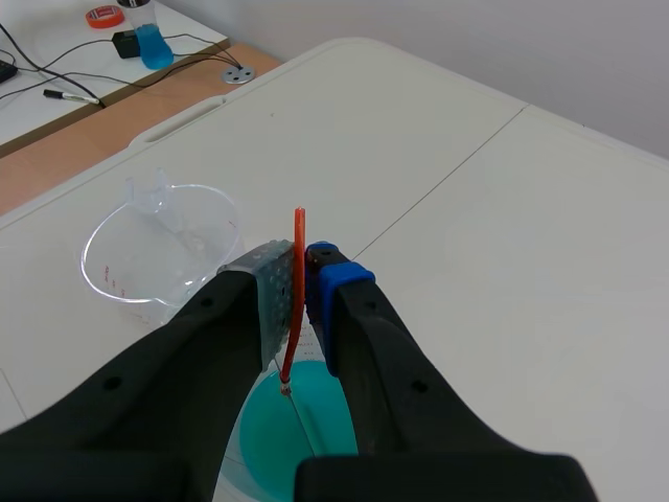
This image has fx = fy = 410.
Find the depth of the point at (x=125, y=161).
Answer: ~41.1cm
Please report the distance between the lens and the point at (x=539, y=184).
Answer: ~38.0cm
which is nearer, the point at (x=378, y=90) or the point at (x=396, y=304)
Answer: the point at (x=396, y=304)
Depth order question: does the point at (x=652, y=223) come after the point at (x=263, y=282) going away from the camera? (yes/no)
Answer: yes
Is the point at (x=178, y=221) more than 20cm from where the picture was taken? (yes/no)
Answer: yes
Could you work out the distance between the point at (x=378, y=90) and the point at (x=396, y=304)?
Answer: ~28.1cm
